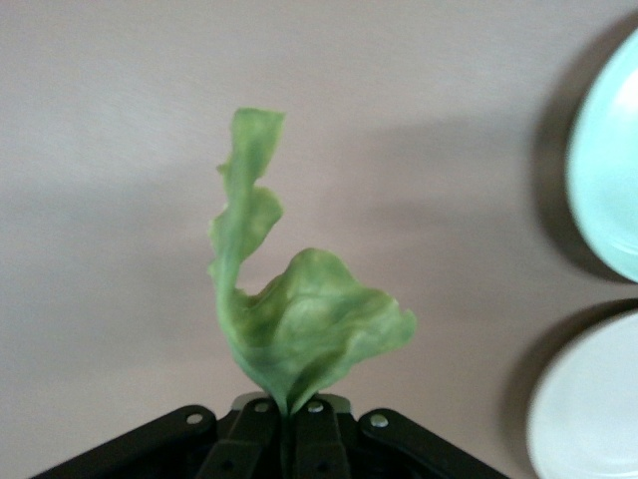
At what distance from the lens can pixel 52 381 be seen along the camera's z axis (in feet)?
1.023

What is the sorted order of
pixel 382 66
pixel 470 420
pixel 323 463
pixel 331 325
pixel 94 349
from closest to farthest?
pixel 323 463
pixel 331 325
pixel 382 66
pixel 94 349
pixel 470 420

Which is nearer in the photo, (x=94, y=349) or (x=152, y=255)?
(x=152, y=255)

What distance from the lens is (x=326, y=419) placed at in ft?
0.367

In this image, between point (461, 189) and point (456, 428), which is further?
point (456, 428)

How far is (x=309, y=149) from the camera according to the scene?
264 millimetres

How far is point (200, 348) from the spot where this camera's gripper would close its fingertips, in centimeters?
16.6

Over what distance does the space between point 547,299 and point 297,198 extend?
0.208 metres

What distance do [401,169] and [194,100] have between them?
146 mm

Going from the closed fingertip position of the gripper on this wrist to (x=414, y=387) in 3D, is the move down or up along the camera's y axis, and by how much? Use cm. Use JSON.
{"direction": "down", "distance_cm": 5.6}

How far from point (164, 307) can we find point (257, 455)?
227 millimetres

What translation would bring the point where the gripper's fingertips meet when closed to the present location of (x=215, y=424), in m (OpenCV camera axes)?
(-0.022, -0.007, -0.047)

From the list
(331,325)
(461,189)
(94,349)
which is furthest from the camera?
(94,349)

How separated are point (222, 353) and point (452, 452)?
0.239 meters

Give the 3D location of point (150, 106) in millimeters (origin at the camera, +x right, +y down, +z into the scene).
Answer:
(-114, -91, 254)

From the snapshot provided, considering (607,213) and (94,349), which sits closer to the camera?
(607,213)

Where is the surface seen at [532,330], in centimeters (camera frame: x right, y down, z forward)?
(16.7, 6.9, 30.5)

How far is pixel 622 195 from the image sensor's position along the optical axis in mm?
267

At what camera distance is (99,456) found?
0.096m

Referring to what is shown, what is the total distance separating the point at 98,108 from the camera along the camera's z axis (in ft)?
0.833

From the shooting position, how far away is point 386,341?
123mm

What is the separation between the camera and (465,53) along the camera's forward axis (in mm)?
249

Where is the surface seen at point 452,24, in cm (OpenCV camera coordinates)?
(8.3, -14.0, 24.4)

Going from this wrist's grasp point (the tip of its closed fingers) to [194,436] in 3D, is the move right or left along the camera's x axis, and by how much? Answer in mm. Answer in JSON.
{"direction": "left", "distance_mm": 25}

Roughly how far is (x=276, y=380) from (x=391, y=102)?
20.3 cm

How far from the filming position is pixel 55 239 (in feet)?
0.914

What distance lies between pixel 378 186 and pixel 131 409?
27.2cm
